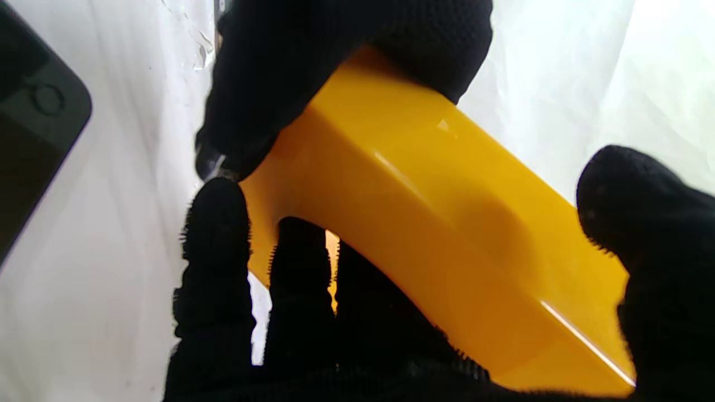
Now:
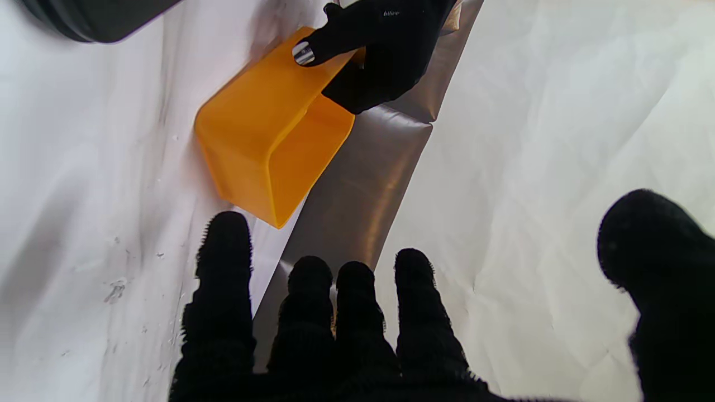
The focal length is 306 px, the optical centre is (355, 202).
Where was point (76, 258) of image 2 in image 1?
out of view
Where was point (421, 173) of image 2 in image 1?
hidden
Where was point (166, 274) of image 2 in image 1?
out of view
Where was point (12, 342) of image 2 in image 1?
out of view
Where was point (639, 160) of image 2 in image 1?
[631, 92]
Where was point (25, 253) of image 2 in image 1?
out of view
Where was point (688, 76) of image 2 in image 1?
out of view
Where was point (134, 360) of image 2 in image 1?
out of view
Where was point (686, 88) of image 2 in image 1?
out of view
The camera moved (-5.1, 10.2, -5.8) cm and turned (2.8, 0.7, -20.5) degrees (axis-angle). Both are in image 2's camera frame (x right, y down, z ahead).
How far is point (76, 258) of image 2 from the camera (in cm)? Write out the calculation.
Match in image 1: out of view, so can't triangulate
Depth by eye ≈ 15.8 cm
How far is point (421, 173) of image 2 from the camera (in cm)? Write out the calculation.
Match in image 1: hidden, so can't triangulate
Depth by eye ≈ 64.3 cm
